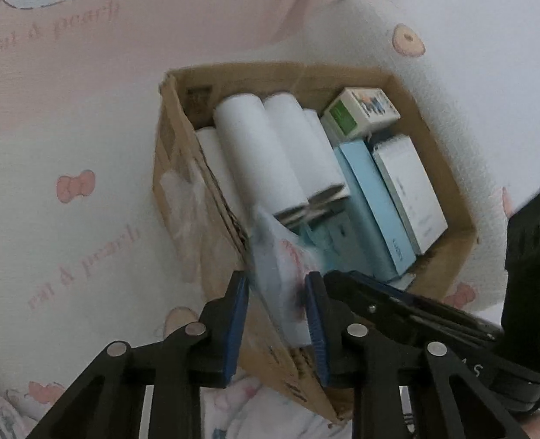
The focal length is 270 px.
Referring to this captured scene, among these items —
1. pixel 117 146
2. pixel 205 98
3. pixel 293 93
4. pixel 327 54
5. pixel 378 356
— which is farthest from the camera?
pixel 327 54

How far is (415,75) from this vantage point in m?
0.27

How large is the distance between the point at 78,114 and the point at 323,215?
0.35 m

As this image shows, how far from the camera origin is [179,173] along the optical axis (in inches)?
6.09

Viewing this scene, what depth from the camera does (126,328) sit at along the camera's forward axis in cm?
23.7

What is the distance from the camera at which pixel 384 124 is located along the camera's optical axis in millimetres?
283

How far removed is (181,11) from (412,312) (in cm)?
46.5

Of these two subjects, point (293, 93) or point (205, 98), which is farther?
point (293, 93)

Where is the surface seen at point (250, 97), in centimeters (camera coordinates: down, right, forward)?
(-9.8, -1.6, 19.9)

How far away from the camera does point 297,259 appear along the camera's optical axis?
0.13m

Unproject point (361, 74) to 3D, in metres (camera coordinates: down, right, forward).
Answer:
(-0.167, 0.105, 0.261)

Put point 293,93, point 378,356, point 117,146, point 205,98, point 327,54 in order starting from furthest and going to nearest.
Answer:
point 327,54 > point 117,146 > point 293,93 > point 205,98 > point 378,356

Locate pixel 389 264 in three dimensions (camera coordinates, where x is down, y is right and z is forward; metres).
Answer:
(0.049, 0.126, 0.260)

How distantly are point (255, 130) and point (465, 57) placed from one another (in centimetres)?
36.8

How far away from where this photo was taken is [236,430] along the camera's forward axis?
21.5 centimetres

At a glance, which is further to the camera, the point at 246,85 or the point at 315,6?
the point at 315,6

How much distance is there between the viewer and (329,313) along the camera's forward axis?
0.09 m

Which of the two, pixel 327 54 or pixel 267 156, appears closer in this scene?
pixel 267 156

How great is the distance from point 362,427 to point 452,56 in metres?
0.46

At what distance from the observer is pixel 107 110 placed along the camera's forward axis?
28.6 centimetres

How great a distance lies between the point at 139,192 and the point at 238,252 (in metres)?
0.21

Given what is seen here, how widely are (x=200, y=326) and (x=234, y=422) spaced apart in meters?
0.23

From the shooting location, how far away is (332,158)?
0.727ft
